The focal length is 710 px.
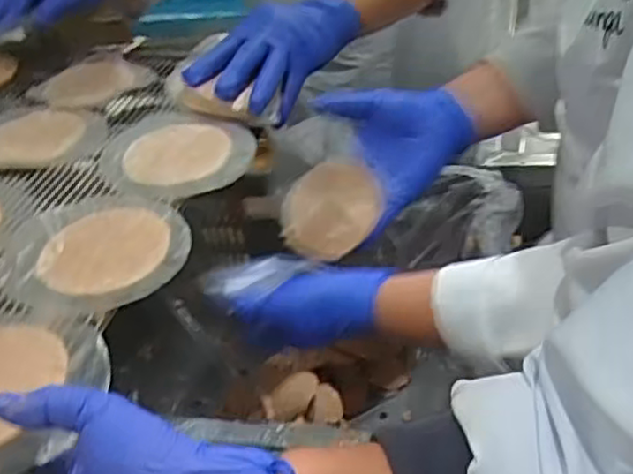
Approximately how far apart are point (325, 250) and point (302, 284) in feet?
0.197

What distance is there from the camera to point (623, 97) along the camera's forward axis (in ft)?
1.181

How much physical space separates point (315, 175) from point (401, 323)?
0.521 feet

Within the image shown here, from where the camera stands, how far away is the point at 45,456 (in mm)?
358

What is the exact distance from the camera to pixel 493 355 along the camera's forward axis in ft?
1.441

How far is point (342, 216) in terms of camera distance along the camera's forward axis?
60.1 centimetres

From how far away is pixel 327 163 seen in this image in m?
0.606

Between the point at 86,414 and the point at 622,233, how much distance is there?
287mm

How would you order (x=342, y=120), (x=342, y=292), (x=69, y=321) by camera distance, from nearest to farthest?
(x=69, y=321)
(x=342, y=292)
(x=342, y=120)

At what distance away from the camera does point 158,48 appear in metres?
1.367

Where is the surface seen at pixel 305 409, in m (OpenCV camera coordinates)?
(-0.011, 0.172, 0.713)

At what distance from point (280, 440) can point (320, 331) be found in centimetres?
8.8

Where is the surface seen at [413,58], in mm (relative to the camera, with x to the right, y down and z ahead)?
(137, -252, 982)

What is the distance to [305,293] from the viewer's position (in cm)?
54.0

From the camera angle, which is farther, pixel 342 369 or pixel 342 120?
pixel 342 369

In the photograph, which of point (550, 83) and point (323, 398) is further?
point (323, 398)

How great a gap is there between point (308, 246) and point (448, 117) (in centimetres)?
17.0

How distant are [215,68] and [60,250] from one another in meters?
0.236

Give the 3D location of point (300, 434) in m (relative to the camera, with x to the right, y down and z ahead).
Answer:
(-0.012, 0.150, 0.544)

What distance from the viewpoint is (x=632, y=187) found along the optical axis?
346 mm

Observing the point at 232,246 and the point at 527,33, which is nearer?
the point at 527,33

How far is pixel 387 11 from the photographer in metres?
0.801

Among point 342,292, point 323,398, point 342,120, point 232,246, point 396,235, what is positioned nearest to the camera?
point 342,292
